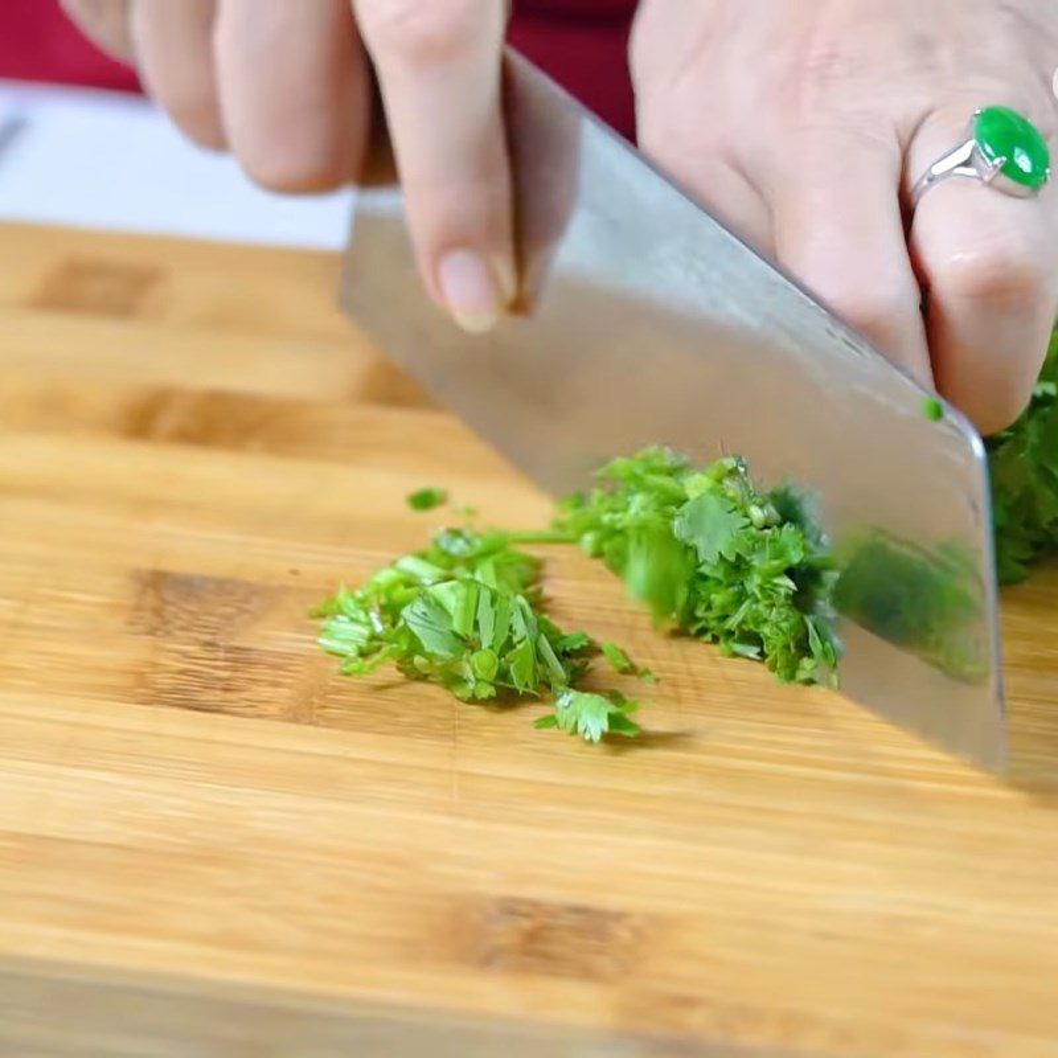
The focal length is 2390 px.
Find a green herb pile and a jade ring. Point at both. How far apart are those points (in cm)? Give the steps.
Green herb pile: at (647, 544), depth ~ 48.2 cm
Jade ring: at (995, 156), depth ~ 45.7 cm
Difference in the image plane ~ 9.9 cm
Depth difference = 48.2 - 45.7 = 2.5 cm
Total distance = sqrt(difference in the image plane**2 + depth difference**2) = sqrt(9.9**2 + 2.5**2) = 10.2 cm
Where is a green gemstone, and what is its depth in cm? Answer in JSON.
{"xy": [1013, 144], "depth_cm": 45.7}
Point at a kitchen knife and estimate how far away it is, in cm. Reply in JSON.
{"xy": [712, 392], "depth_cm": 48.6}
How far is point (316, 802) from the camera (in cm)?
43.9
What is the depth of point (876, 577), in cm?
45.1
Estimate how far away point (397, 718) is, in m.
0.46
